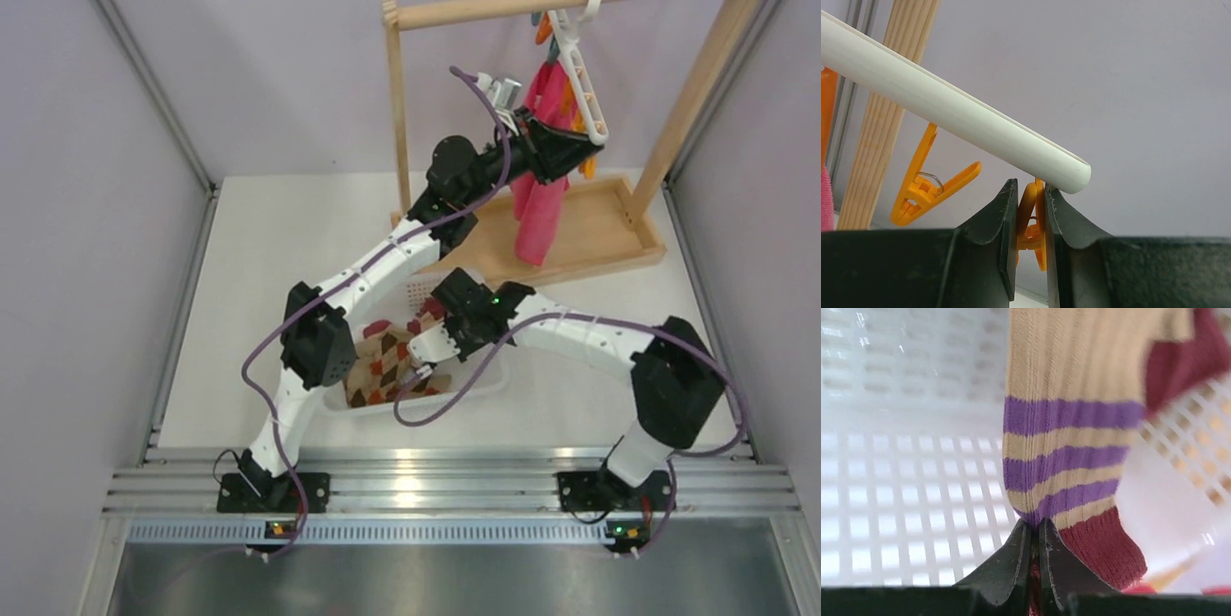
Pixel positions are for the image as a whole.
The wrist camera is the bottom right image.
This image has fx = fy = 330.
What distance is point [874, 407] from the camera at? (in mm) 169 mm
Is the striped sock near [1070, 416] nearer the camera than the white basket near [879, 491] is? Yes
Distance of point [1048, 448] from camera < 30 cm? Yes
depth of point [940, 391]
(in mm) 173 mm
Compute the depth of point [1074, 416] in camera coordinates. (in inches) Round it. 5 in
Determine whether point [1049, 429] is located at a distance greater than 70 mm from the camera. Yes
